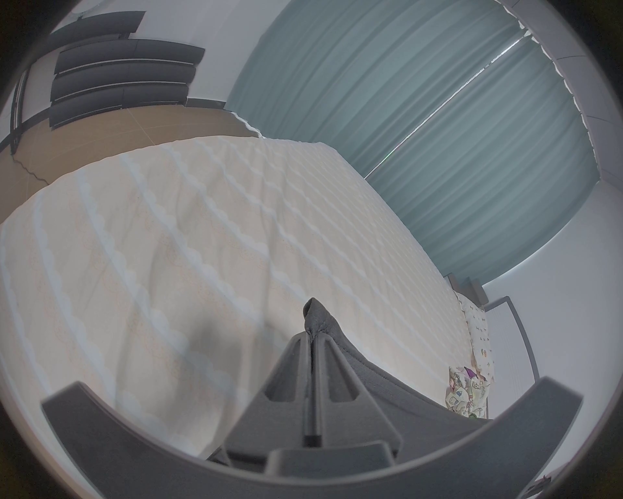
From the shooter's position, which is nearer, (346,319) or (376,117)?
(346,319)

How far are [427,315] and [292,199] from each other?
23.57 inches

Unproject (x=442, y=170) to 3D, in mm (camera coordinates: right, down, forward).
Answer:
(1039, -616, 1034)

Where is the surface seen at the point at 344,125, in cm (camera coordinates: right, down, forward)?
(27.4, -100.0, 116.3)

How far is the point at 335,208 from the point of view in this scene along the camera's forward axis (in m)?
0.471

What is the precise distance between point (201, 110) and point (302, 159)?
4.853 feet

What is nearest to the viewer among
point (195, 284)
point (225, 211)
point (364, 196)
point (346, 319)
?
point (195, 284)

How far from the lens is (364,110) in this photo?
3.419 ft

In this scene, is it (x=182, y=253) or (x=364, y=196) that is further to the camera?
(x=364, y=196)

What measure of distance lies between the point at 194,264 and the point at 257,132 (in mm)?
1829

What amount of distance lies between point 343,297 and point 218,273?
0.682 feet

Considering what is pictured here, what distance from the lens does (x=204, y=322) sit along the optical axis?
14.6cm

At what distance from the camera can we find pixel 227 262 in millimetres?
197

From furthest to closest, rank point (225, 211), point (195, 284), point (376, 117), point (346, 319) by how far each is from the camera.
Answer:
1. point (376, 117)
2. point (346, 319)
3. point (225, 211)
4. point (195, 284)

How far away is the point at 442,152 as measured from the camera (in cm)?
96.8

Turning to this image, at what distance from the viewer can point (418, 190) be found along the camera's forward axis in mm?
1194

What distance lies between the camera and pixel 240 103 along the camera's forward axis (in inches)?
51.64

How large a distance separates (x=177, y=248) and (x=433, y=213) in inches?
64.64

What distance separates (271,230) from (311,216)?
0.130 meters

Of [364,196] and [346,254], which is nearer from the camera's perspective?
[346,254]

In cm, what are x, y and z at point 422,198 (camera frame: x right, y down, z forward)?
(93.6, -42.5, 120.8)

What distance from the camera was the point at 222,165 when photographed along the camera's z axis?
11.01 inches

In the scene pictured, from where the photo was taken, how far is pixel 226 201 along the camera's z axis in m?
0.246
